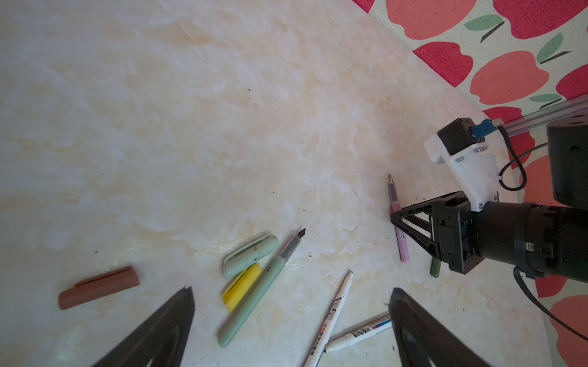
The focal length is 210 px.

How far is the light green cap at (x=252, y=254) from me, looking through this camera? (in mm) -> Looks like 199 mm.
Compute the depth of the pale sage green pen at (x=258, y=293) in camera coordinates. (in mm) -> I'd say 197 mm.
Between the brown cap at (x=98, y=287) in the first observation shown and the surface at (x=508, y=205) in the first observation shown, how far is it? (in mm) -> Roughly 362 mm.
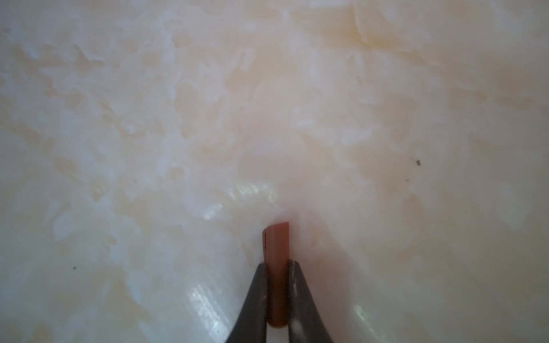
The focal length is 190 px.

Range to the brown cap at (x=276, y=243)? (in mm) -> The camera is 92 mm from the brown cap at (x=276, y=243).
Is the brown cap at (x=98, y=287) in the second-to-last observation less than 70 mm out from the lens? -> no
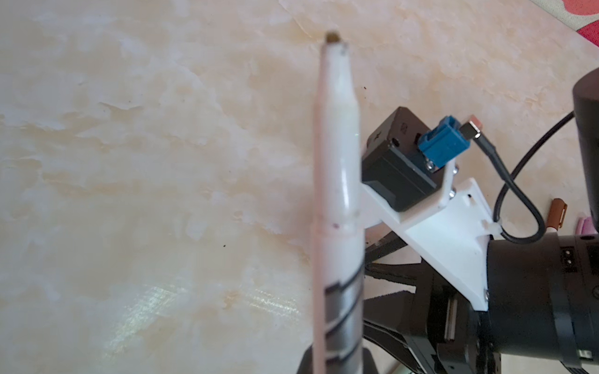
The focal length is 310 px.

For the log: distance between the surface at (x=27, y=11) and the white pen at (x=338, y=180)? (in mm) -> Best guess: 314 mm.
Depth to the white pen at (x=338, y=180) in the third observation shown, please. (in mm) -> It's roughly 54 mm from the lens.
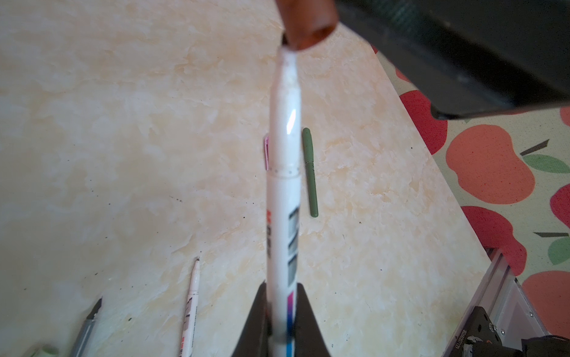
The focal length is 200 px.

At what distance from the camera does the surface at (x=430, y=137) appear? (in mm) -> The camera is 584 mm from the surface at (x=430, y=137).
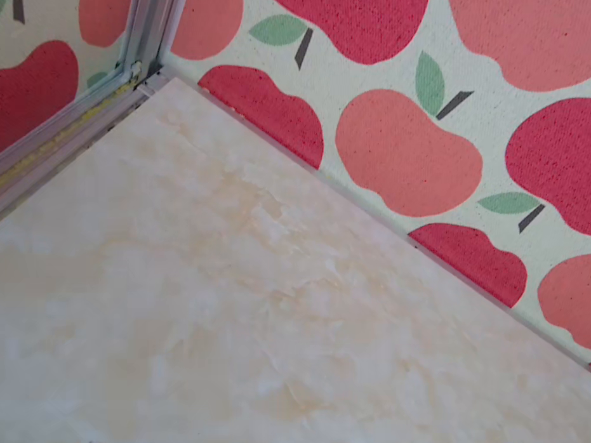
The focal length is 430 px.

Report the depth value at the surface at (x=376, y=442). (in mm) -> 368 mm from the camera.
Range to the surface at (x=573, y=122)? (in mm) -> About 455 mm from the camera.
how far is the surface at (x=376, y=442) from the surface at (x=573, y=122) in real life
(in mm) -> roughly 371 mm
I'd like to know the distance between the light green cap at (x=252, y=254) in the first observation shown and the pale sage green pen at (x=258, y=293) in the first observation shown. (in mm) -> The distance is about 34 mm.
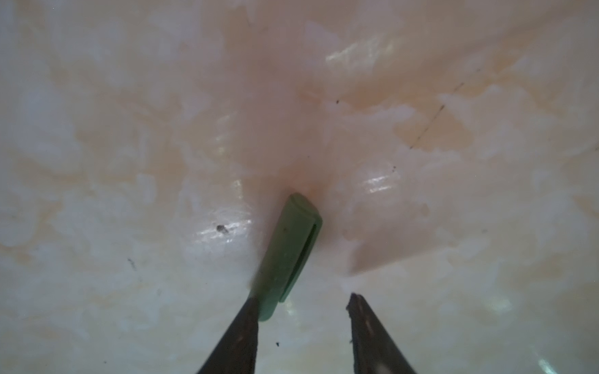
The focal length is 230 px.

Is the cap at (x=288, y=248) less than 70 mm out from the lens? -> no
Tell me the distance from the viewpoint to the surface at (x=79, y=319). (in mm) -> Looks like 120 mm.
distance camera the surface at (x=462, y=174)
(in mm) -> Roughly 87 mm.
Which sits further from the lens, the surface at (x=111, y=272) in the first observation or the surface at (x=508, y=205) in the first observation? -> Looks like the surface at (x=508, y=205) in the first observation.
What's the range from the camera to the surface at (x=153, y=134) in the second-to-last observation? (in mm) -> The depth is 441 mm.
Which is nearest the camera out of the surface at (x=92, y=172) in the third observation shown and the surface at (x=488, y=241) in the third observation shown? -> The surface at (x=488, y=241) in the third observation shown sits closer.
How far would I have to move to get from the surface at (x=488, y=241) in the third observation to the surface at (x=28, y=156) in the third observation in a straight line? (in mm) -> Straight line: 294 mm.
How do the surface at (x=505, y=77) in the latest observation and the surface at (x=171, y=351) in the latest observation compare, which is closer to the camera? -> It's the surface at (x=505, y=77) in the latest observation.
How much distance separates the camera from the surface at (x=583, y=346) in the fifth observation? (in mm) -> Looks like 620 mm.
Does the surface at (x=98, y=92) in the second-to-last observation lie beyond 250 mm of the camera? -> yes
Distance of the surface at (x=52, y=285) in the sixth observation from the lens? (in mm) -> 111 mm, roughly.
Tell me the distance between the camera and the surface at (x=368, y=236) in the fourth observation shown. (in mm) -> It's about 344 mm away.
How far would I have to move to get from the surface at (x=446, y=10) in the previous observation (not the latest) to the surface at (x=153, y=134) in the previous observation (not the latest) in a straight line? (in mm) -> Close to 321 mm.
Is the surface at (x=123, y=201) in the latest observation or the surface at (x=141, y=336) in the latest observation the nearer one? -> That's the surface at (x=123, y=201) in the latest observation.
